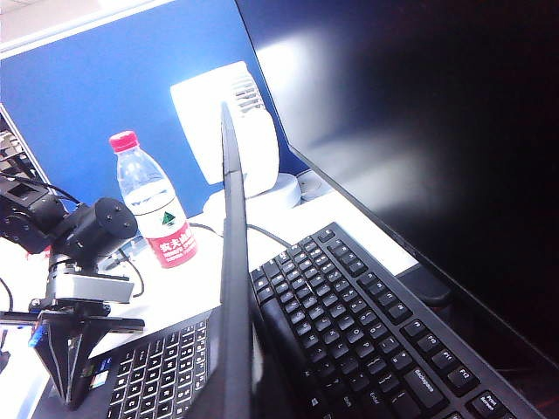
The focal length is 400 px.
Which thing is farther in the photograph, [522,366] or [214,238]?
[214,238]

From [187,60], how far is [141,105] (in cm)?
12.7

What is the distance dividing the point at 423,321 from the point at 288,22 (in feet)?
0.870

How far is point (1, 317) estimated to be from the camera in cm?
41.9

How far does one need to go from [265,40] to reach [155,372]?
0.366m

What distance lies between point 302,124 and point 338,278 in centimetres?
16.7

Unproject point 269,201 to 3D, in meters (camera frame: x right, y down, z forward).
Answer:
(-0.029, -0.013, 0.752)

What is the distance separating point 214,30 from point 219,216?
344 millimetres

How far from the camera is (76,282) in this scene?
1.334 ft

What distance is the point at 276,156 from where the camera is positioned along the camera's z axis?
70.4cm

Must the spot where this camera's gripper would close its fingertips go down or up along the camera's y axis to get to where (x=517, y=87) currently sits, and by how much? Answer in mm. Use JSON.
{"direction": "up", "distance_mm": 73}

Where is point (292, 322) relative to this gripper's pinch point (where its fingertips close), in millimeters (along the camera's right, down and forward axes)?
(17, 79, 306)

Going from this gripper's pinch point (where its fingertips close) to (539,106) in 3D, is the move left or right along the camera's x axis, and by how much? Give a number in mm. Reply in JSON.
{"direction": "right", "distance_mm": 83}

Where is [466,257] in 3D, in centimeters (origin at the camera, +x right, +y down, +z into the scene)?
(8.8, 2.4, 19.2)

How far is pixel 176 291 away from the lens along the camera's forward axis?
0.560 m

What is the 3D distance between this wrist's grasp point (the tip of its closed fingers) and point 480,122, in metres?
0.114

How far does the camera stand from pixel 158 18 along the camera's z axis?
28.26 inches

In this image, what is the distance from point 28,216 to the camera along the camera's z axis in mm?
475

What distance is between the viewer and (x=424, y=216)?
0.220m

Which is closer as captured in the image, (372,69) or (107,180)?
(372,69)

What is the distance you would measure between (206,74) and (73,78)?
0.254 metres

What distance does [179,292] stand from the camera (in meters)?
0.553

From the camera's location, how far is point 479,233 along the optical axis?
0.172 m

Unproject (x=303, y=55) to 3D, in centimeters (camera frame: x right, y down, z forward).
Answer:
(1.5, -12.1, 31.6)

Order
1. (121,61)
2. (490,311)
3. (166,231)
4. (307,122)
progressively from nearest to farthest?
(490,311) < (307,122) < (166,231) < (121,61)

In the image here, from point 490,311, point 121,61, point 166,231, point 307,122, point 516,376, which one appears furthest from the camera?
point 121,61
